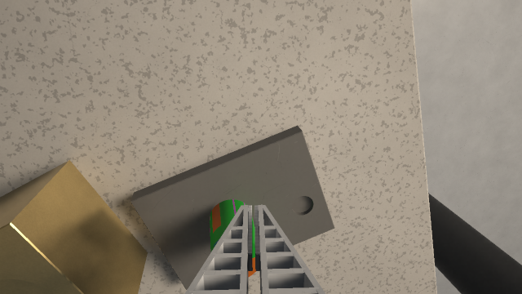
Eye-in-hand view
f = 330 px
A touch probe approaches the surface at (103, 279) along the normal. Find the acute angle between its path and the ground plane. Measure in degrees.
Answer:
about 0°
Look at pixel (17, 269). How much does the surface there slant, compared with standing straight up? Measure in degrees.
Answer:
about 90°
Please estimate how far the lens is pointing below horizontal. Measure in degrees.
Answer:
about 67°
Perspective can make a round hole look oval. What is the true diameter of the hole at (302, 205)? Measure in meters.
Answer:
about 0.015 metres
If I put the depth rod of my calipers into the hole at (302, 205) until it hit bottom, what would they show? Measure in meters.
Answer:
about 0.003 metres
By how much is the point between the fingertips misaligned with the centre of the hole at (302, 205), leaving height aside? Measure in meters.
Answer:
about 0.058 metres
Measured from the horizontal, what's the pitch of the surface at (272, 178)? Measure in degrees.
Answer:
about 0°
